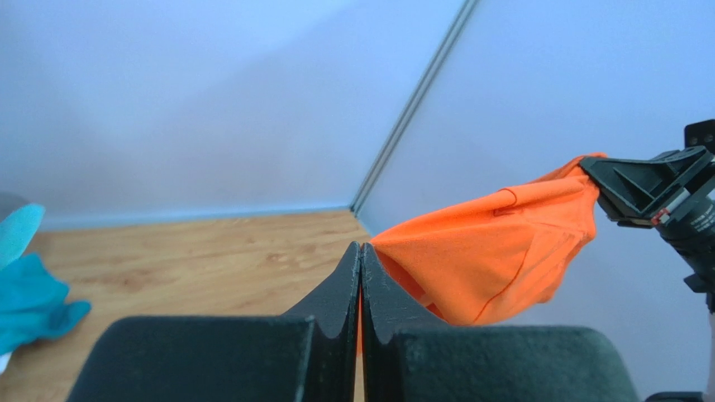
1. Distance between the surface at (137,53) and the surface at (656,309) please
Taking depth into account, the surface at (137,53) and the surface at (656,309) are 1053 mm apart.
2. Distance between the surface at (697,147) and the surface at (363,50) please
Taking depth into account, the surface at (697,147) and the surface at (363,50) are 661 mm apart.
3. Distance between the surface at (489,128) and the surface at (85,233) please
Taking depth into account, the surface at (489,128) and the surface at (85,233) are 902 mm apart.
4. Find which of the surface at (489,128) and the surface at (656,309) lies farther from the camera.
Of the pair the surface at (489,128) and the surface at (656,309), the one farther out is the surface at (489,128).
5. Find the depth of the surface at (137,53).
The distance between the lens and the surface at (137,53) is 605 mm.
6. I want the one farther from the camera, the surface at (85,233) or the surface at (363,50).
Between the surface at (85,233) and the surface at (363,50), the object deeper in the scene is the surface at (363,50).
